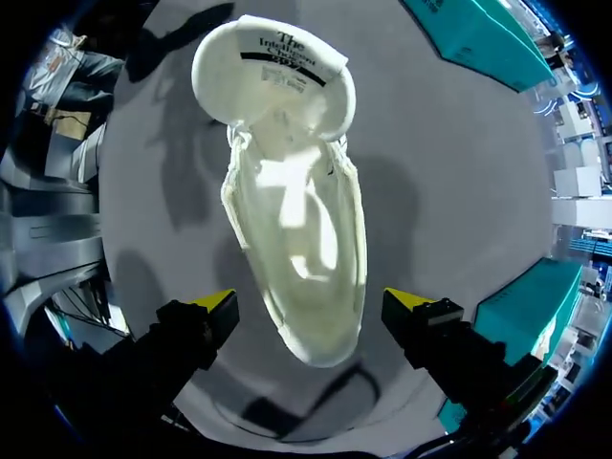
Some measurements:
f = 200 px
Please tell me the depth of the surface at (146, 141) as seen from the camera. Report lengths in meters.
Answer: 0.202 meters.
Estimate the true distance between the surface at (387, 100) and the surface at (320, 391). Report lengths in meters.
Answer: 0.415 meters.
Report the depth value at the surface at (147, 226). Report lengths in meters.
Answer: 0.208 meters.
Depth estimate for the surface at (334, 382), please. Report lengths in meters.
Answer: 0.224 meters.
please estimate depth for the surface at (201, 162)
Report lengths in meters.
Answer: 0.206 meters.
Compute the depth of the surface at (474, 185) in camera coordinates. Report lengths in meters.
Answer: 0.213 meters.
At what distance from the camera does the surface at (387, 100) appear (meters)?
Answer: 0.207 meters.
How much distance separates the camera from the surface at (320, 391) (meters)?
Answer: 0.225 meters.
